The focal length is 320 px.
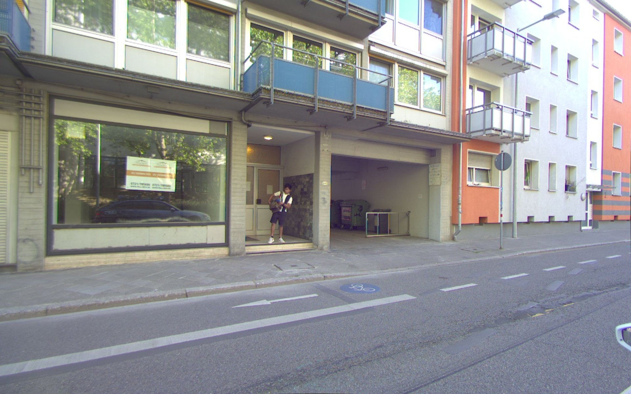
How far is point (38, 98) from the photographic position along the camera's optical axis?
20.5 ft

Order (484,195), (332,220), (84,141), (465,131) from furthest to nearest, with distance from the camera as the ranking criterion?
(332,220), (484,195), (465,131), (84,141)

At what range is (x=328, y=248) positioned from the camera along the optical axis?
30.8 ft

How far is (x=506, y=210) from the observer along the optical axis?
14.0m

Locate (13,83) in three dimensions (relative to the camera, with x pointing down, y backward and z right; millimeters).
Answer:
(-2082, -6057, -5702)

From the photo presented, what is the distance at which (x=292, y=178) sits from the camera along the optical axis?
11035mm

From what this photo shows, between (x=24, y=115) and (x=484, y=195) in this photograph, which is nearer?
(x=24, y=115)

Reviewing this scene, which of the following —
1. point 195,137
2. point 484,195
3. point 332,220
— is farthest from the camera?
point 332,220

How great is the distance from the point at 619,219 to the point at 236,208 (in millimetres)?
24941

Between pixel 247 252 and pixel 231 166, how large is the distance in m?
2.15

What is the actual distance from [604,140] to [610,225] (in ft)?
16.8

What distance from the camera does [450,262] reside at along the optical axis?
27.6 feet

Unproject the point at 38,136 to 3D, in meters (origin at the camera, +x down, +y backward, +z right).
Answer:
(-1.18, -6.26, -5.40)

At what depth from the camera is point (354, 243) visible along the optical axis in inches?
402

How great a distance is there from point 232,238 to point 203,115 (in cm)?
299

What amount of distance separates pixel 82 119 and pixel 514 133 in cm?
1373

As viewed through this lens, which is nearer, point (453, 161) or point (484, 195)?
point (453, 161)

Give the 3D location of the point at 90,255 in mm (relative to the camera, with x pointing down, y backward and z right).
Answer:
(1142, -6805, -4779)

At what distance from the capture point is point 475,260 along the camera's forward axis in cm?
873

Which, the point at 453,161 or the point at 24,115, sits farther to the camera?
the point at 453,161

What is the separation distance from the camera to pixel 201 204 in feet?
35.8

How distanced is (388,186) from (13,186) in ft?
40.6

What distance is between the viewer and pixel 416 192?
1324 cm
